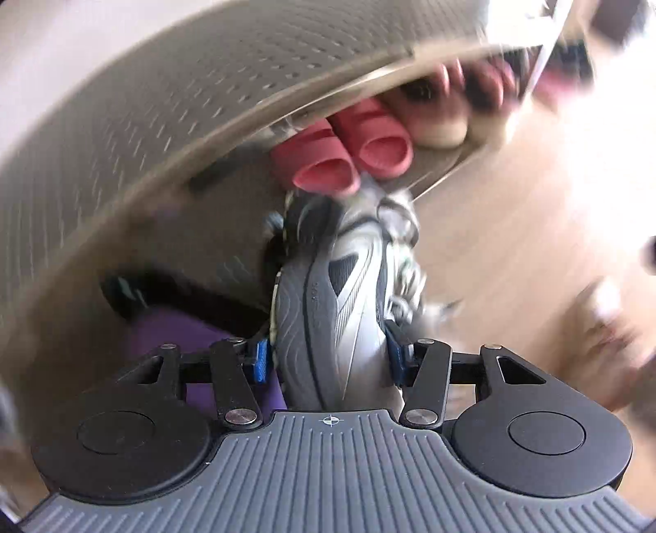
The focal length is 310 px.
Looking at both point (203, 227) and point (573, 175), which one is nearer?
point (203, 227)

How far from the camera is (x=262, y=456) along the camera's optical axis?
0.160ft

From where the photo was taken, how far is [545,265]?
42.9cm

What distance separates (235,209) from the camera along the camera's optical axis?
0.42m

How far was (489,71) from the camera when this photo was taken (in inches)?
14.15

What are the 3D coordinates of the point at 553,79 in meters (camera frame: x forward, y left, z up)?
(0.642, -0.685, 0.561)

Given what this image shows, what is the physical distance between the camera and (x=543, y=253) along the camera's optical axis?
43.8 cm

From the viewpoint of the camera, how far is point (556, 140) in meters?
0.55

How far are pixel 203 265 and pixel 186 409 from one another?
14.03 inches

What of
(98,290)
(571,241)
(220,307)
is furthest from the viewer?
(571,241)

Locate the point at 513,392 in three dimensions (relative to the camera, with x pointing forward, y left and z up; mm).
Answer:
(63, -46, -34)

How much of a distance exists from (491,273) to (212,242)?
409 mm

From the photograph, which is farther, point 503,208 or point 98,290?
point 503,208

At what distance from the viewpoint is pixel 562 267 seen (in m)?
0.43

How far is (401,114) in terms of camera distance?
1.414 feet

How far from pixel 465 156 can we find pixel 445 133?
9.6 cm

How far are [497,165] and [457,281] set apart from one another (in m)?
0.27
